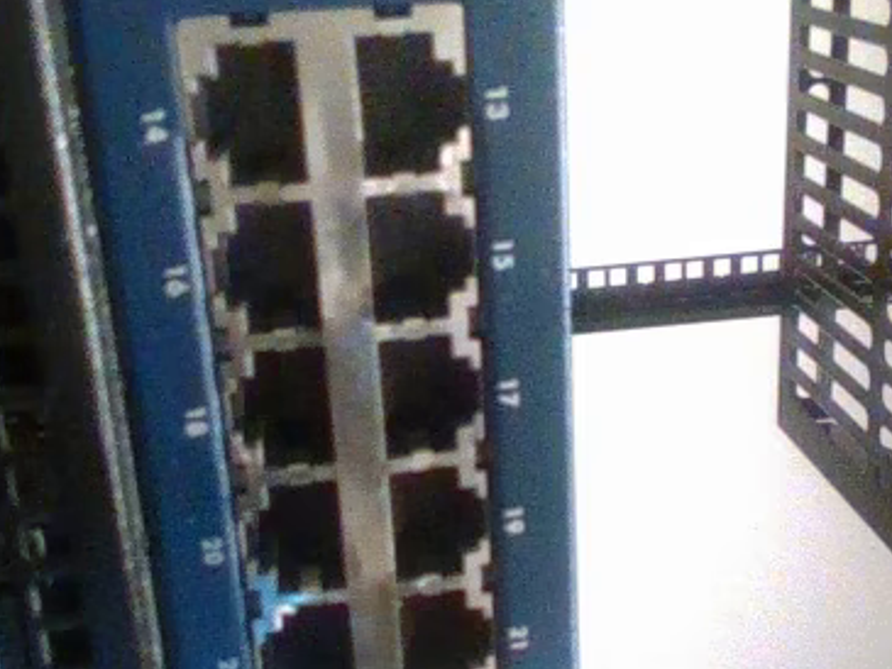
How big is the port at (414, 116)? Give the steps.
True size ≈ 1.2 cm
Endpoints: (408, 36), (419, 172)
Size in the image = sqrt((419 - 408)^2 + (172 - 36)^2) = 136 px
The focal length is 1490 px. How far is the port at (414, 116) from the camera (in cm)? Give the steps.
Depth = focal length * true size / size in the image = 1490 * 1.2 / 136 = 13.1 cm
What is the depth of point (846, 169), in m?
0.511
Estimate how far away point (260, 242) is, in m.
0.141
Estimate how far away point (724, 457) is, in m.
3.955
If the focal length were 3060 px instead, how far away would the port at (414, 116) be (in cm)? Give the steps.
Depth = focal length * true size / size in the image = 3060 * 1.2 / 136 = 27.0 cm
